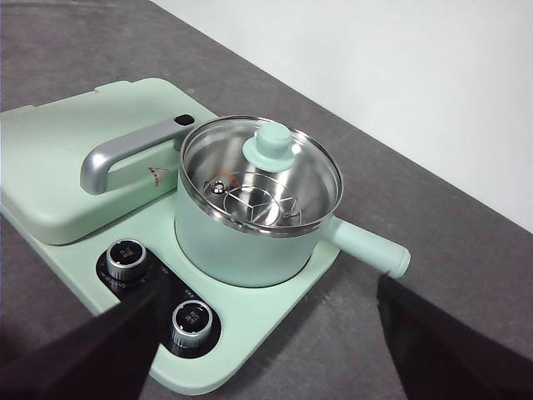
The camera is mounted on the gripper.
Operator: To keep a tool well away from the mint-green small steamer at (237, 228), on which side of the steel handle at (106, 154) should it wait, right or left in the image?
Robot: left
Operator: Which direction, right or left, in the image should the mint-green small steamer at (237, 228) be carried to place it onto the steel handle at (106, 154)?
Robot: left
